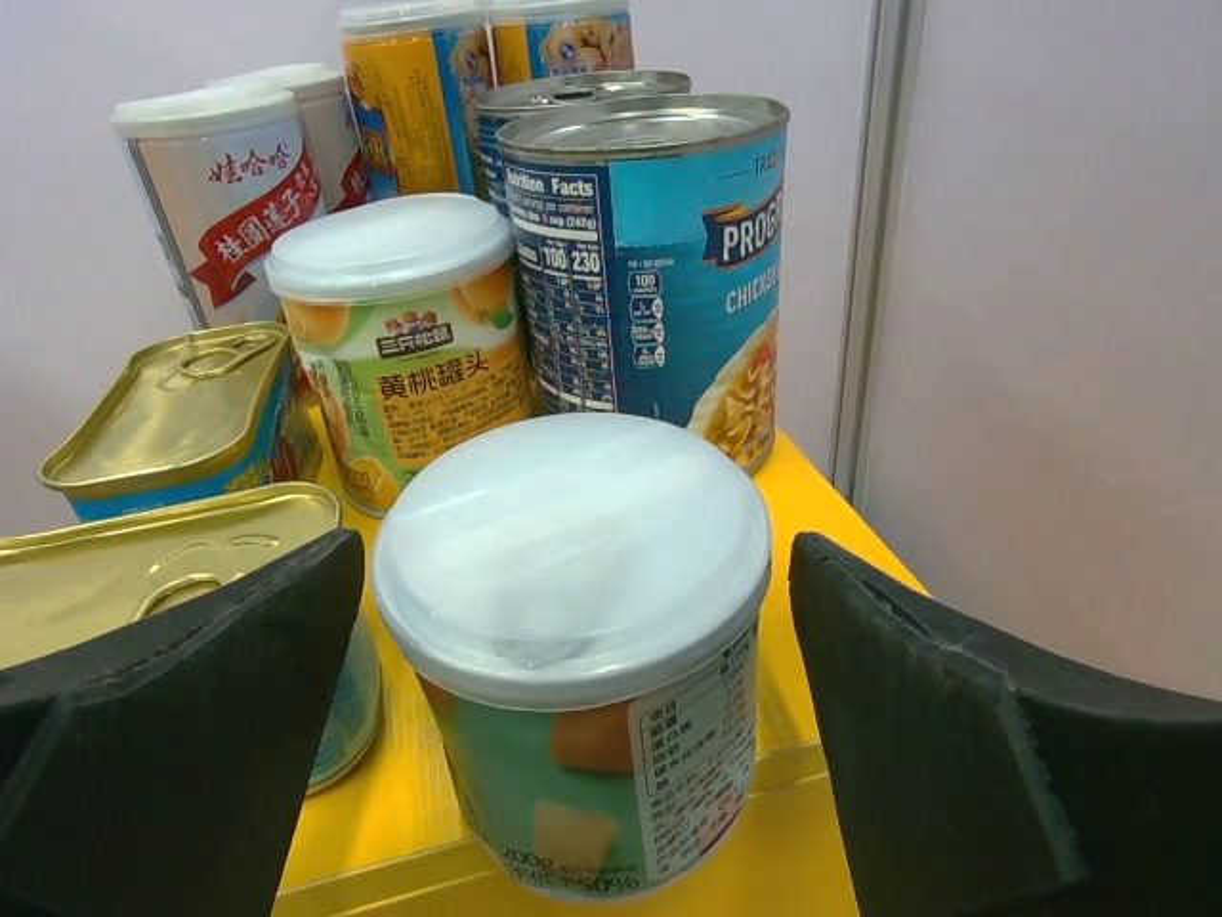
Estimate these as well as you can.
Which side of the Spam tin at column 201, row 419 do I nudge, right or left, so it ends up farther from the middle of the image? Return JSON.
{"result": "right"}
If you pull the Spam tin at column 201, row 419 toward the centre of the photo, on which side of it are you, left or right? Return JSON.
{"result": "right"}
